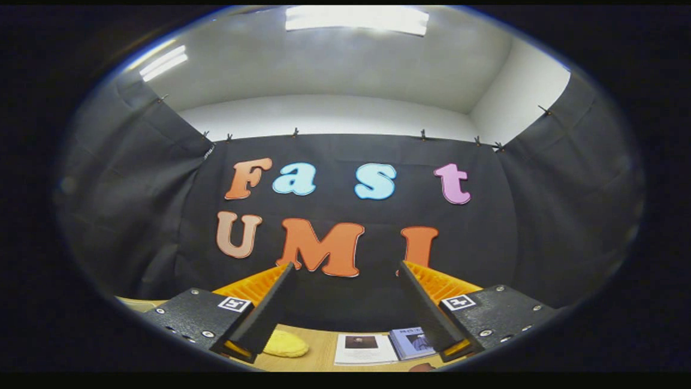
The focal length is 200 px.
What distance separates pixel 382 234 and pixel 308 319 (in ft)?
1.148

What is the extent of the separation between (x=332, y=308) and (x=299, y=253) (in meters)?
0.205

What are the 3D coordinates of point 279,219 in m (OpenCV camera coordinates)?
(-0.217, 0.080, 0.607)

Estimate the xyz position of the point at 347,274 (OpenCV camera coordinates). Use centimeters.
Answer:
(0.8, 23.2, 52.6)

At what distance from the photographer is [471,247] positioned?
0.525 m

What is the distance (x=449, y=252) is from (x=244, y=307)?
616 mm

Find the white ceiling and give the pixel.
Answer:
(331, 69)

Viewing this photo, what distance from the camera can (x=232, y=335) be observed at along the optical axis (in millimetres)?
51

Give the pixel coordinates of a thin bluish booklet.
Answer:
[411, 341]

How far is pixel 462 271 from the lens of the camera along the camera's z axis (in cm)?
49.8

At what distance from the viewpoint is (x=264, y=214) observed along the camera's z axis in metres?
0.617

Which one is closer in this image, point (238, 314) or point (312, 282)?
point (238, 314)

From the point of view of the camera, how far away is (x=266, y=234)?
0.591 m

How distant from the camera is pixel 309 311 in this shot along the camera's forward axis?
48.8 centimetres

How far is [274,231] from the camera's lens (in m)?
0.592

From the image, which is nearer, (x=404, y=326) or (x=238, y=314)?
(x=238, y=314)

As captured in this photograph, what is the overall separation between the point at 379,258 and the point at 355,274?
86 mm

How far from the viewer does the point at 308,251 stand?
22.01 inches
